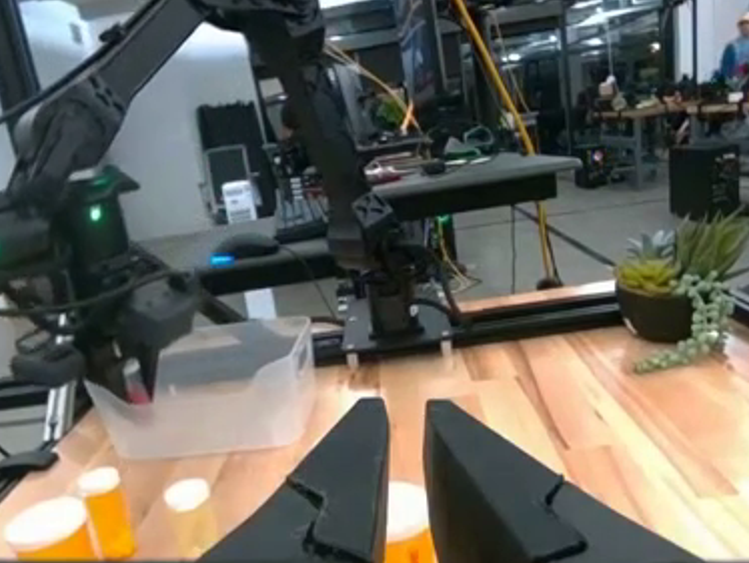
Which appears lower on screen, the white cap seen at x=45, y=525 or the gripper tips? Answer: the white cap seen at x=45, y=525
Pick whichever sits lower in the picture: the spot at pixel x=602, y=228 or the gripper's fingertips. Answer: the gripper's fingertips
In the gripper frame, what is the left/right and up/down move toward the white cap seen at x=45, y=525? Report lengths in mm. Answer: 195 mm left, then 200 mm down
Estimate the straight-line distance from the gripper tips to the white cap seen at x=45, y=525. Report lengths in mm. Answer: about 355 mm
